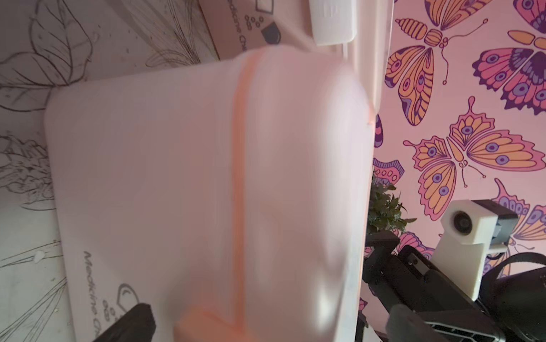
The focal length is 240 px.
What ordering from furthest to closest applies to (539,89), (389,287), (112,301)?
(539,89) → (389,287) → (112,301)

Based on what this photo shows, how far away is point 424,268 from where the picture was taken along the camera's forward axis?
0.248m

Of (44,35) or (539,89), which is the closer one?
(44,35)

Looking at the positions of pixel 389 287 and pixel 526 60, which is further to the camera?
pixel 526 60

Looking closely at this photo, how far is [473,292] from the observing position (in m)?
0.216

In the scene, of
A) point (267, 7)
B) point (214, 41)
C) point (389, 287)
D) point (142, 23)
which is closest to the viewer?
point (142, 23)

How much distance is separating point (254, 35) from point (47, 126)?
167mm

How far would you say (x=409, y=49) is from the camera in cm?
57.2

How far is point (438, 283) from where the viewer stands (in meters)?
0.230

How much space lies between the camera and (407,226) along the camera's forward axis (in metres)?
0.626

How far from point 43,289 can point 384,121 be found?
0.662 meters

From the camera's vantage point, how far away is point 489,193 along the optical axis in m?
0.544

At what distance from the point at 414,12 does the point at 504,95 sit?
25.4 cm

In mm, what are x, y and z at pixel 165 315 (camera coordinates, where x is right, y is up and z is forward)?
(-47, -59, 101)

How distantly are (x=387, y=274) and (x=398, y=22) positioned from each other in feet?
1.797

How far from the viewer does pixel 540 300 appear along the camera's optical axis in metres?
0.206

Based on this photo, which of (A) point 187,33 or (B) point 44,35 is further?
(A) point 187,33

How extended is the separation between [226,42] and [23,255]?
21.3cm

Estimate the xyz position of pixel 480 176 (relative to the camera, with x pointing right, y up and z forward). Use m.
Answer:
(0.471, -0.014, 0.548)

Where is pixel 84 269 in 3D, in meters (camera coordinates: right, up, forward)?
(-0.102, -0.050, 0.127)

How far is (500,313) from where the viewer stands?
223 mm

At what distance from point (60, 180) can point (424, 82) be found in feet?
2.207

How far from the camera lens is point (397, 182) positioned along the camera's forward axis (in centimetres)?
62.4
